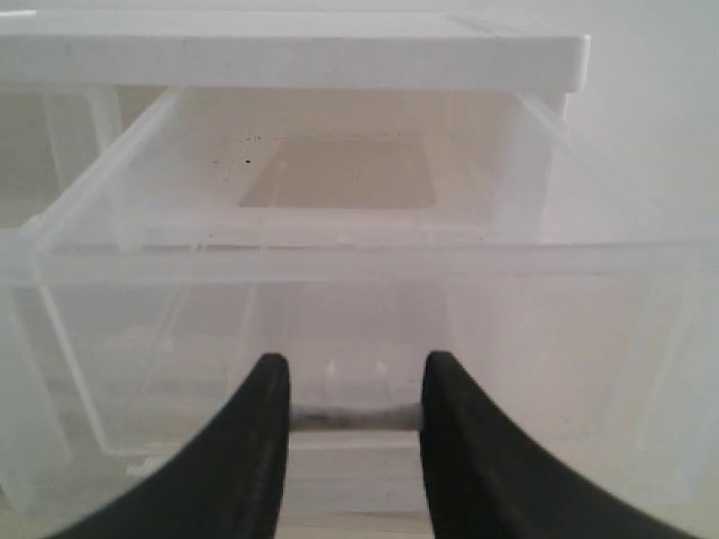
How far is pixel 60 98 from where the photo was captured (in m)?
0.207

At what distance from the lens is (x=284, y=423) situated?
0.286ft

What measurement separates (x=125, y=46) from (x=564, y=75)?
155 millimetres

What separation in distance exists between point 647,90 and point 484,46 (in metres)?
0.309

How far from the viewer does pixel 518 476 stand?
0.073 m

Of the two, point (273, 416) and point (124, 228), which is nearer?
point (273, 416)

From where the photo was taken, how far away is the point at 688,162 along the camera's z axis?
0.460m

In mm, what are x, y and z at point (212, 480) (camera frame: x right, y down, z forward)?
(-18, 30, 71)

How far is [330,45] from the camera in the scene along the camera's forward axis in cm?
19.4

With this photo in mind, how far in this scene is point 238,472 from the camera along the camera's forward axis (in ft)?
0.242

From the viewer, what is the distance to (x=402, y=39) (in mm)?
192

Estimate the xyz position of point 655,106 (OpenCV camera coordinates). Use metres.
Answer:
(0.235, -0.111, 0.441)

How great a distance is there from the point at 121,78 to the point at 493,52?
0.434 feet

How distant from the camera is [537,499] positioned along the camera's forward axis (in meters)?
0.067

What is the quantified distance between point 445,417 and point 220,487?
0.038 meters

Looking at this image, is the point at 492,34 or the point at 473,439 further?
the point at 492,34

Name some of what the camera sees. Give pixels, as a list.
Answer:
- translucent drawer (136, 338)

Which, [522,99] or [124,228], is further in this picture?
[124,228]
